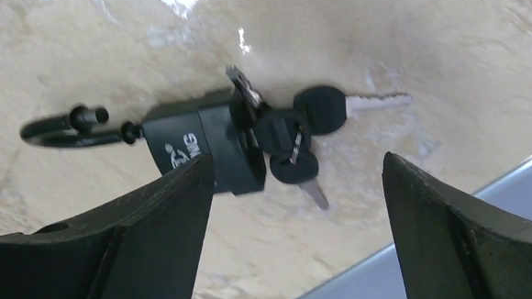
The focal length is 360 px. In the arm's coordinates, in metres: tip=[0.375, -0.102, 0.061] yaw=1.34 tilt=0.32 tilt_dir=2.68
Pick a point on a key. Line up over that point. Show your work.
Key: pixel (326, 108)
Going straight down, the gripper lands at: (293, 119)
Error right in the picture ≈ 0.017 m
Error up in the picture ≈ 0.000 m
Picture right, in the arm's axes = (cos(yaw), sin(yaw)) = (cos(1.34), sin(1.34)) = (0.229, 0.973)
Picture up, in the arm's axes = (-sin(yaw), cos(yaw)) = (-0.973, 0.229)
Move = error right × picture right + error up × picture up = 0.017 × (0.229, 0.973) + 0.000 × (-0.973, 0.229) = (0.004, 0.017) m
Goal = tip + move = (0.375, -0.102) + (0.004, 0.017) = (0.379, -0.085) m
Distance to move = √(0.004² + 0.017²) = 0.017 m
Lined up before moving (within 0.02 m)? 0.017 < 0.02, so yes
